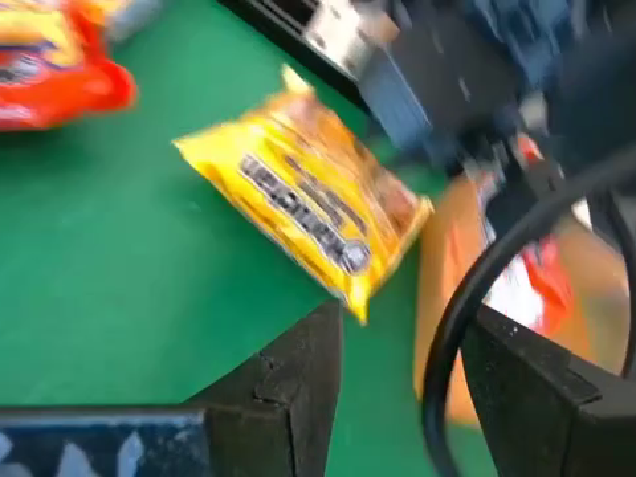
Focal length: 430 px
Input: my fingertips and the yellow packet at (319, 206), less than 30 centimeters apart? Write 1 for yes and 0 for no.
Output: 1
